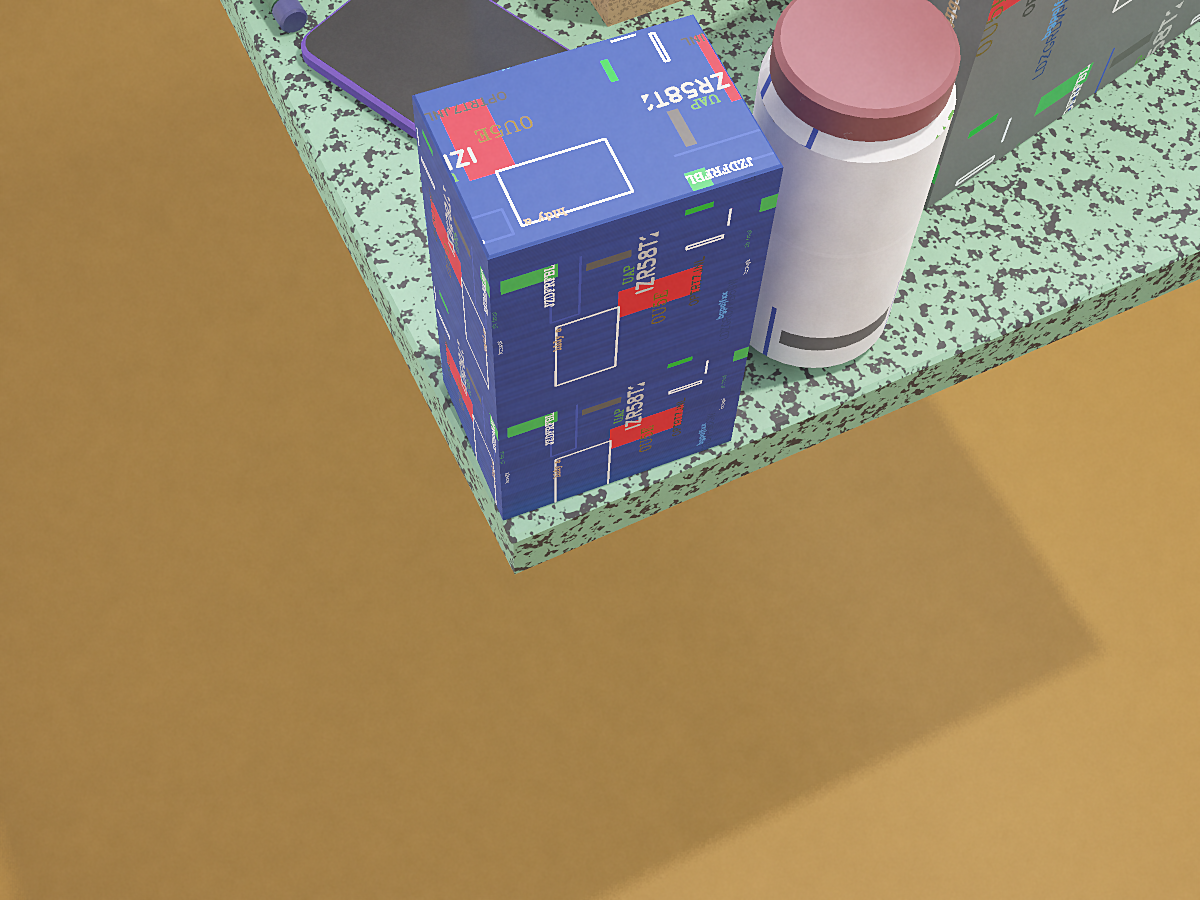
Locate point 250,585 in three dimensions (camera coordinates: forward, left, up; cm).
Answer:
(143.2, 30.9, -12.0)

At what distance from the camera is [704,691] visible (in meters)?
1.394

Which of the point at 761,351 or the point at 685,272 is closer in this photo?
the point at 685,272

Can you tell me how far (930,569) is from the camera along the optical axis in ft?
4.781

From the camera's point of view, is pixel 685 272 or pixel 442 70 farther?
pixel 442 70

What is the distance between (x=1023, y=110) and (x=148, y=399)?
105.8 cm

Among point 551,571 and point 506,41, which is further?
point 551,571

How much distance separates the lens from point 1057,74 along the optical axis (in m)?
0.651

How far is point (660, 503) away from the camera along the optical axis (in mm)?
616

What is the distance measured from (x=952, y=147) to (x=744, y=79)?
0.349 ft

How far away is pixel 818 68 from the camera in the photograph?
504 millimetres

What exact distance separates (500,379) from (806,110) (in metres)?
0.127

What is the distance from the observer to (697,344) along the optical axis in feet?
1.753

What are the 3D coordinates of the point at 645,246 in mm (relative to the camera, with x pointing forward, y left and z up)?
(474, -13, 60)

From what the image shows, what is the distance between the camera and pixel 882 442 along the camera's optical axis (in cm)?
152.1

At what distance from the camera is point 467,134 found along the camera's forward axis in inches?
18.49

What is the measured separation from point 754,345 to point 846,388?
3.9cm
